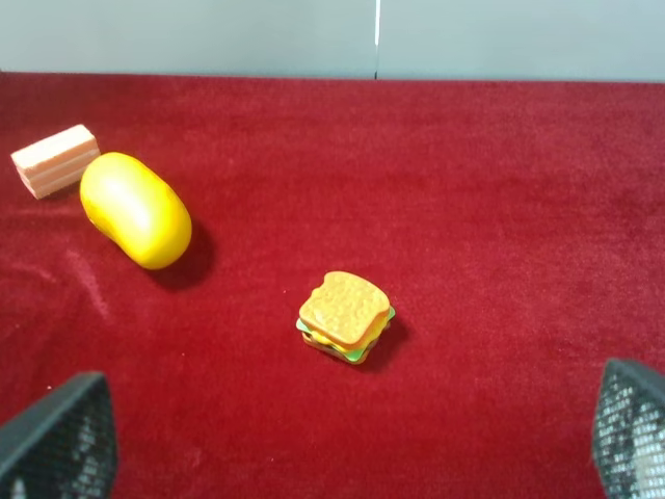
Distance of the pink wafer block located at column 54, row 160 from camera < 400 millimeters? Answer in JSON.

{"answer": false}

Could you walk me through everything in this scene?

A toy sandwich, a shiny yellow mango-like object and a pale pink layered block rest on a deep red, velvety surface. The yellow object and the block sit close together at the upper left, while the sandwich is nearer the middle. A pale grey-blue panel runs along the top, and blurry dark gripper fingers show at the lower corners.

checking depth order, the toy sandwich located at column 346, row 314 or point column 433, row 143 nearer the camera? Answer in JSON.

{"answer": "toy sandwich located at column 346, row 314"}

Hey, which is nearer the camera, point column 128, row 468 or the mango located at column 136, row 208? Answer in JSON.

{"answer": "point column 128, row 468"}

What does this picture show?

It shows a toy sandwich, a yellow mango-like object and a pale pink block on a red surface, seen from between two blurry gripper fingers.

Along the viewing direction, how far away is the red table located at column 500, row 208 in millimeters? Answer in JSON.

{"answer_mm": 531}

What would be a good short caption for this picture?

Toy food on red velvety cloth

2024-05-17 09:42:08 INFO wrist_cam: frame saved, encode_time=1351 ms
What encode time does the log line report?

1351 ms

